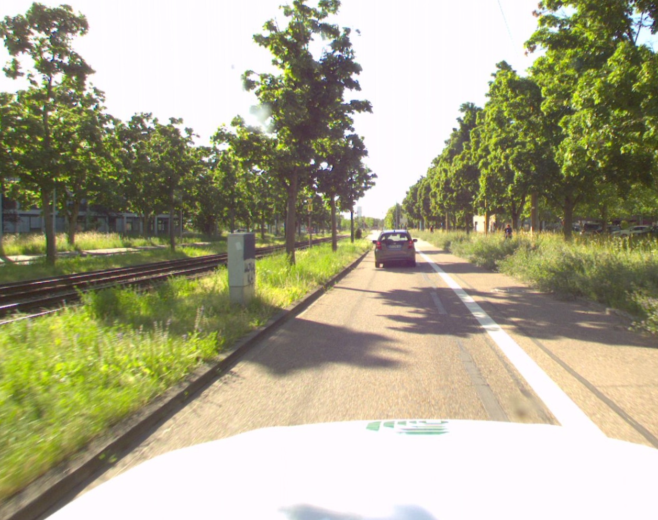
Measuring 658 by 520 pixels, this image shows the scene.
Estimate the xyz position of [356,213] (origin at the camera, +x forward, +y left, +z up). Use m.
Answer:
(39.60, -2.33, 3.60)

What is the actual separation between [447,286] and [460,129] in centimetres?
3914

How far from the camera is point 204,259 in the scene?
32.1m

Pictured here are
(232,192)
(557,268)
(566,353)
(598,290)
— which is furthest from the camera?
(232,192)

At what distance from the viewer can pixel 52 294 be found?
16102mm

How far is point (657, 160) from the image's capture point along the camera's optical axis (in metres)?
19.3

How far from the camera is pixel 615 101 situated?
42.9 ft

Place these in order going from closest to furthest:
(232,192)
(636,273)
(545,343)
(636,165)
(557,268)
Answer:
(545,343) < (636,273) < (557,268) < (636,165) < (232,192)

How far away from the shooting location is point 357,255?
2672 cm

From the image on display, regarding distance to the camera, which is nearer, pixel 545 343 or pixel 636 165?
pixel 545 343

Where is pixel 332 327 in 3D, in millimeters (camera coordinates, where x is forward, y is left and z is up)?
(8235, -102, -1051)

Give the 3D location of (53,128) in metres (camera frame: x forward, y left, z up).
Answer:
(22.61, 11.21, 5.46)

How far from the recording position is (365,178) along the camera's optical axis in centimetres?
3952

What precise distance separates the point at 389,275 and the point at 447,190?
113ft

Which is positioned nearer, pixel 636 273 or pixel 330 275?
pixel 636 273

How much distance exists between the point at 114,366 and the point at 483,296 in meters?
7.79

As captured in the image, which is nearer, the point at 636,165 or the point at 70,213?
the point at 636,165

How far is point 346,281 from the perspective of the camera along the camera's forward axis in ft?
50.6

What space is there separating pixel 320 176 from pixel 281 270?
1054 centimetres

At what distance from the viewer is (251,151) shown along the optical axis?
43.2 feet

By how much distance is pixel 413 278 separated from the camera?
15730 mm

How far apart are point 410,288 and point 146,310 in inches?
257

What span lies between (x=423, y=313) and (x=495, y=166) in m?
19.9
